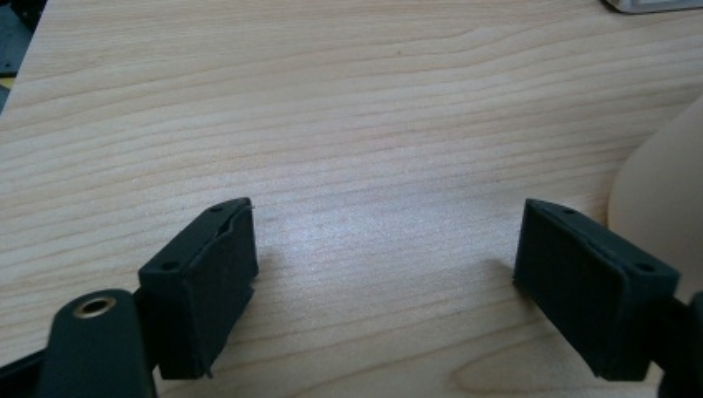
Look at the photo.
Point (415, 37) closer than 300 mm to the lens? yes
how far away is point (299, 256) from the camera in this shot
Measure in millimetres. about 106 mm
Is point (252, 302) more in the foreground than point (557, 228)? no
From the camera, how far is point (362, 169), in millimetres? about 121 mm
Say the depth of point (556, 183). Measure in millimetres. about 119 mm
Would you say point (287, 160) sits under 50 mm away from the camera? no
